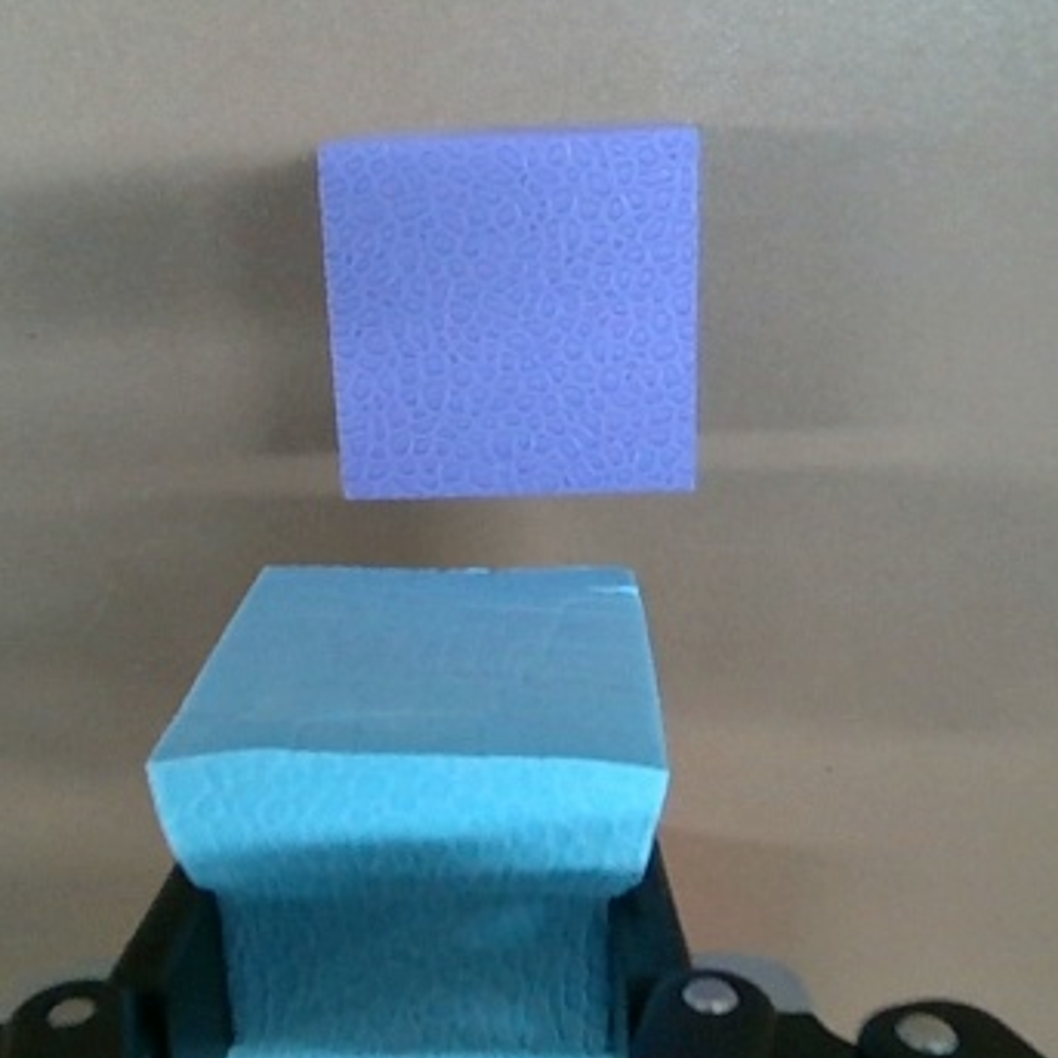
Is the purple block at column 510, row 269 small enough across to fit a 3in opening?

yes

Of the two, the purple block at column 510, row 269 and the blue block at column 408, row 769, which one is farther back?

the purple block

